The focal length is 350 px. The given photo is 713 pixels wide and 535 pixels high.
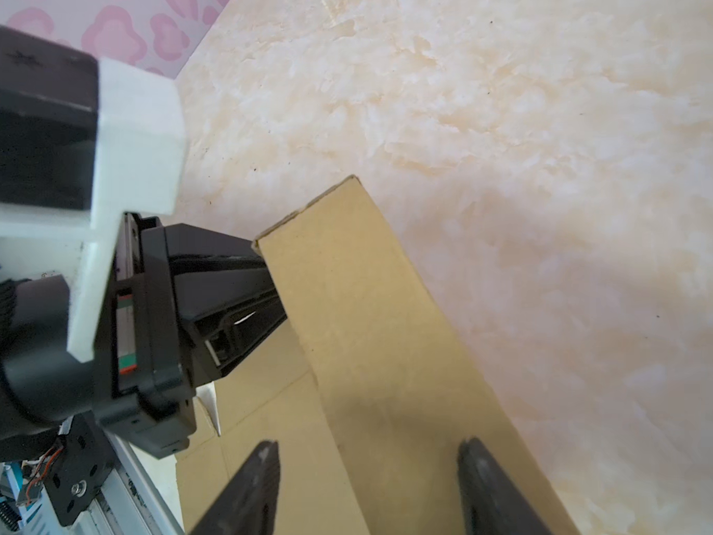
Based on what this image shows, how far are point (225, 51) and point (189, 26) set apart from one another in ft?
0.55

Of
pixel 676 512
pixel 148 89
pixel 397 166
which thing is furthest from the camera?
pixel 397 166

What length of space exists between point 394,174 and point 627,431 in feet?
0.80

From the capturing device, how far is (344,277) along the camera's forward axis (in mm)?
130

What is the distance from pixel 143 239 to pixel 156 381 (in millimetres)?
61

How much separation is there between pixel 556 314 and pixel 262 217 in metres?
0.29

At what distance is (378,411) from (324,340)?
0.03 m

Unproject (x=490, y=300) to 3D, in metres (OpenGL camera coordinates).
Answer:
(0.099, -0.023, -0.256)

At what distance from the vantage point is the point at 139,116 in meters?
0.09

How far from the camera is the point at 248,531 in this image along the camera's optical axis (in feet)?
0.25

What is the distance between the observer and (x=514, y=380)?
0.23 metres

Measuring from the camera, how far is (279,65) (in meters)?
0.45

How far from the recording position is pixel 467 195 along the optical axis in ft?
0.95

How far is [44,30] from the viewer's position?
1.589ft

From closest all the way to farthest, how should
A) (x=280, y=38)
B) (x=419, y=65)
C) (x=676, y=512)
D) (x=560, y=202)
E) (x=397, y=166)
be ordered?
1. (x=676, y=512)
2. (x=560, y=202)
3. (x=397, y=166)
4. (x=419, y=65)
5. (x=280, y=38)

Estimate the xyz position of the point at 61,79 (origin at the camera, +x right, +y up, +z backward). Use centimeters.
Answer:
(-6.9, 4.1, -8.3)

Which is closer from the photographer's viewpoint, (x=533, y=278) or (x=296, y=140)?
(x=533, y=278)

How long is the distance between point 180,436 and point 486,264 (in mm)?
219

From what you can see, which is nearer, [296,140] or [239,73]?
[296,140]

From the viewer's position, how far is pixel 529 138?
0.28 meters

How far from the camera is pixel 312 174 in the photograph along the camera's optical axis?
366 millimetres

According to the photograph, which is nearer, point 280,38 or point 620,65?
point 620,65

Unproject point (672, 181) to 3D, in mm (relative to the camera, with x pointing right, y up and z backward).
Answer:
(216, 55, -232)
